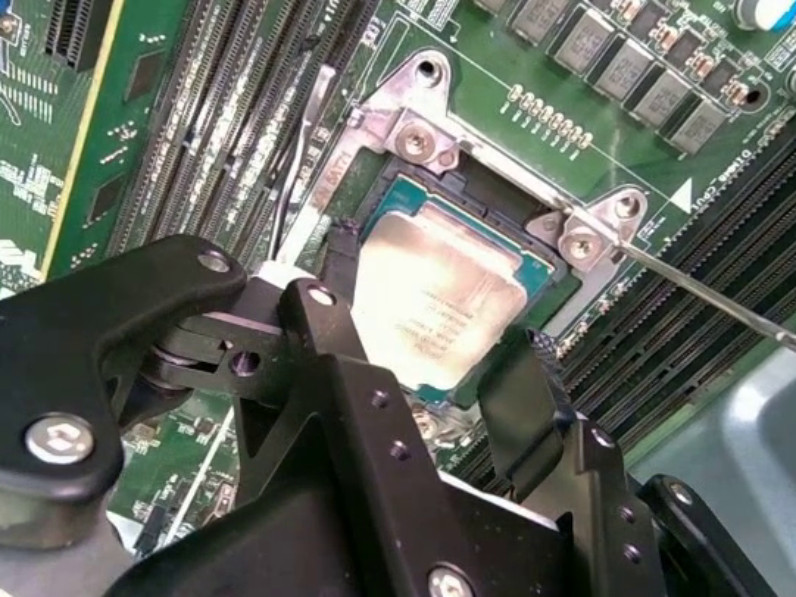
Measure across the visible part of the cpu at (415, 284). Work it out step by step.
Actual span ≈ 4.2 cm
Endpoints: (360, 250), (499, 336)
Apparent span = √((499 - 360)² + (336 - 250)²) = 163 px
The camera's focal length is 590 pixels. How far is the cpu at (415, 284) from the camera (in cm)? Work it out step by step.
Distance from the camera = focal length × actual span / apparent span = 590 × 4.2 / 163 = 15.2 cm
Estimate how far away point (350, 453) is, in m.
0.074
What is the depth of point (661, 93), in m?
0.119
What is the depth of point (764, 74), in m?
0.120
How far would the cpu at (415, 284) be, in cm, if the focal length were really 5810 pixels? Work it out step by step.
Distance from the camera = focal length × actual span / apparent span = 5810 × 4.2 / 163 = 149.7 cm
